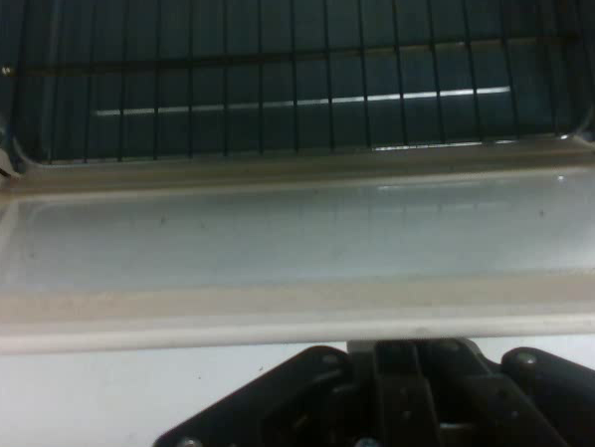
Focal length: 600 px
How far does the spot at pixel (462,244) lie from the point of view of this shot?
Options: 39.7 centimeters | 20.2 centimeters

39.7 centimeters

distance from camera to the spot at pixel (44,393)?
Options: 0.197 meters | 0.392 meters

0.392 meters

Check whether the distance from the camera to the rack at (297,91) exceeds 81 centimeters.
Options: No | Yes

No

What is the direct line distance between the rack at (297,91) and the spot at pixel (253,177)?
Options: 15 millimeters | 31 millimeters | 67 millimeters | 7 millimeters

67 millimeters

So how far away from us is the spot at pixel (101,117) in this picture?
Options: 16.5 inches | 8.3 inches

16.5 inches

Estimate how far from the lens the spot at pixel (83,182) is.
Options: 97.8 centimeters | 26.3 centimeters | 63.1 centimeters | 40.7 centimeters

40.7 centimeters

